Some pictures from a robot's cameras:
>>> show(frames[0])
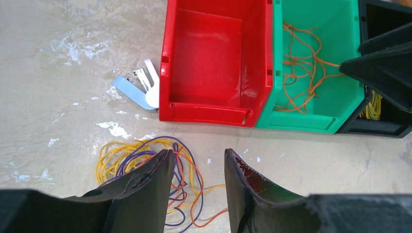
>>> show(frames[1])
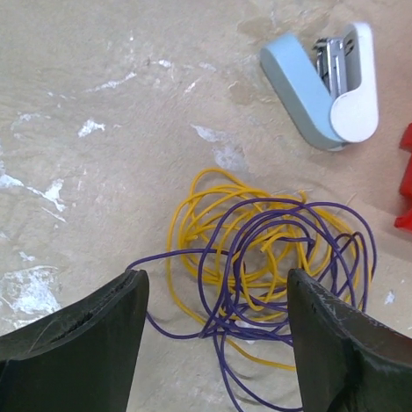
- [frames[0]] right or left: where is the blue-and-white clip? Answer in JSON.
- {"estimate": "left"}
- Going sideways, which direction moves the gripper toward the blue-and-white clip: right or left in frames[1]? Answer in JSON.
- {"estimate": "right"}
